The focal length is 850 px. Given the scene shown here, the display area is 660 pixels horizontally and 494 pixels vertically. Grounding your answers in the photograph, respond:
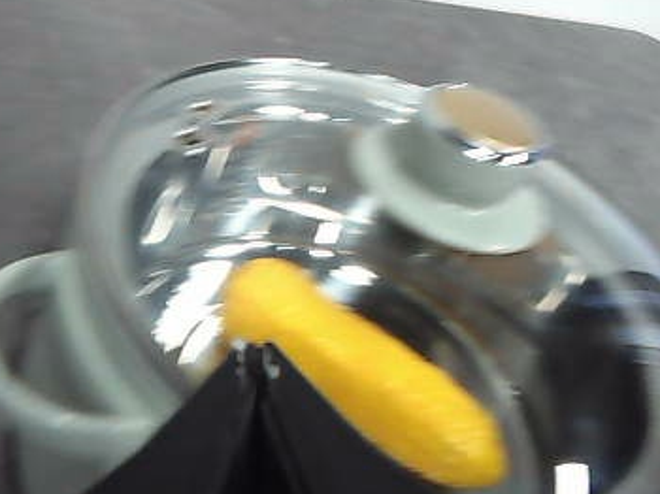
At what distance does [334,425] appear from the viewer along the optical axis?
0.103 m

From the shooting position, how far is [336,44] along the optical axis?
2.474 ft

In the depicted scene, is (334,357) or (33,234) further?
(33,234)

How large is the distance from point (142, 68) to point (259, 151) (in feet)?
0.880

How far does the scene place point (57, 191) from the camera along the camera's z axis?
1.580ft

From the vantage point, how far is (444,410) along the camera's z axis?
0.337m

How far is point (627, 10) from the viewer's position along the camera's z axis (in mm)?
1074

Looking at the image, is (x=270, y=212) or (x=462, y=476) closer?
(x=462, y=476)

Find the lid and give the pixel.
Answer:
(393, 293)

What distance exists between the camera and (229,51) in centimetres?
67.9

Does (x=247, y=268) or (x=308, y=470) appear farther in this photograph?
(x=247, y=268)

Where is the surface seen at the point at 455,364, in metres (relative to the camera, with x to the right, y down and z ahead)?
(0.059, 0.055, 0.416)

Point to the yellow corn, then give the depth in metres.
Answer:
(364, 374), 0.337 metres

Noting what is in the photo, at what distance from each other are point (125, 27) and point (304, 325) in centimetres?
40.1

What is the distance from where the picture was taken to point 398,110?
40.8cm

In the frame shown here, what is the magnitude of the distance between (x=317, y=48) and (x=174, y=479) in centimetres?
67.9

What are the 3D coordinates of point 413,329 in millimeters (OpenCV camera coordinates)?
(40, 39, 420)

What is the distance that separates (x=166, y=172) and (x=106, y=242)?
0.082m

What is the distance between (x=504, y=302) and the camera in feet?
1.337
